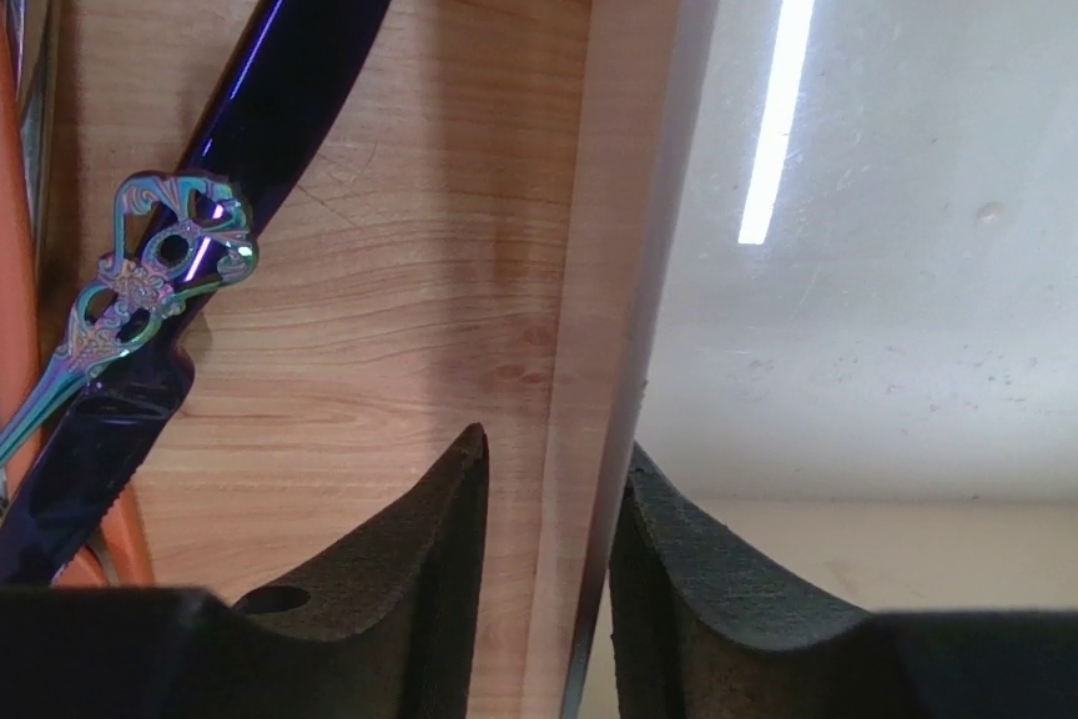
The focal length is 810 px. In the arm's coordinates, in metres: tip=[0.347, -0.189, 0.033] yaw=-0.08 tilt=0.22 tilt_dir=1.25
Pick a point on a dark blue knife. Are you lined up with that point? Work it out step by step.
Dark blue knife: pixel (303, 55)
Spot straight below the gripper: (541, 365)
Error right in the picture ≈ -0.035 m
Error up in the picture ≈ 0.067 m
Picture right, in the arm's axes = (cos(yaw), sin(yaw)) = (cos(-0.08), sin(-0.08)) = (0.997, -0.080)
Picture up, in the arm's axes = (-sin(yaw), cos(yaw)) = (0.080, 0.997)
Move = error right × picture right + error up × picture up = -0.035 × (0.997, -0.080) + 0.067 × (0.080, 0.997) = (-0.030, 0.070) m
New position = tip + move = (0.347, -0.189) + (-0.030, 0.070) = (0.317, -0.119) m
Length of the move = √((-0.030)² + 0.070²) = 0.076 m
Lined up (within 0.02 m)? 0.076 ≥ 0.02, so no
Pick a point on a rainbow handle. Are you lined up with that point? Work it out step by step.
Rainbow handle: pixel (144, 269)
Spot straight below the gripper: (541, 365)
Error right in the picture ≈ -0.060 m
Error up in the picture ≈ 0.040 m
Picture right, in the arm's axes = (cos(yaw), sin(yaw)) = (cos(-0.08), sin(-0.08)) = (0.997, -0.080)
Picture up, in the arm's axes = (-sin(yaw), cos(yaw)) = (0.080, 0.997)
Move = error right × picture right + error up × picture up = -0.060 × (0.997, -0.080) + 0.040 × (0.080, 0.997) = (-0.057, 0.045) m
New position = tip + move = (0.347, -0.189) + (-0.057, 0.045) = (0.290, -0.144) m
Length of the move = √((-0.057)² + 0.045²) = 0.073 m
Lined up (within 0.02 m)? 0.073 ≥ 0.02, so no
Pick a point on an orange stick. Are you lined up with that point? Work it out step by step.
Orange stick: pixel (4, 165)
Spot straight below the gripper: (541, 365)
Error right in the picture ≈ -0.078 m
Error up in the picture ≈ 0.055 m
Picture right, in the arm's axes = (cos(yaw), sin(yaw)) = (cos(-0.08), sin(-0.08)) = (0.997, -0.080)
Picture up, in the arm's axes = (-sin(yaw), cos(yaw)) = (0.080, 0.997)
Move = error right × picture right + error up × picture up = -0.078 × (0.997, -0.080) + 0.055 × (0.080, 0.997) = (-0.073, 0.061) m
New position = tip + move = (0.347, -0.189) + (-0.073, 0.061) = (0.274, -0.128) m
Length of the move = √((-0.073)² + 0.061²) = 0.095 m
Lined up (within 0.02 m)? 0.095 ≥ 0.02, so no
